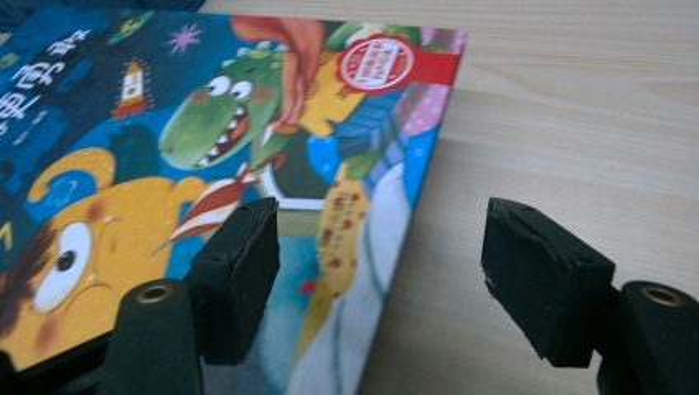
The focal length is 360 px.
Question: Say whether the spot at pixel (579, 348) sits closer to the lens than the spot at pixel (40, 171) does. Return a boolean.
Answer: True

Question: i need the depth for the spot at pixel (99, 152)
Answer: It's roughly 16.3 cm from the lens.

Question: Between the spot at pixel (65, 165) and the spot at pixel (297, 278), which is further from where the shot was taken?
Answer: The spot at pixel (65, 165), I'd say.

Question: Compute the norm of the vector from the spot at pixel (602, 127) to the spot at pixel (637, 102).
Answer: It comes to 2.4 cm.

Question: Along the viewing direction, how far away is the spot at pixel (637, 102)?
Answer: It's about 17.9 cm away.

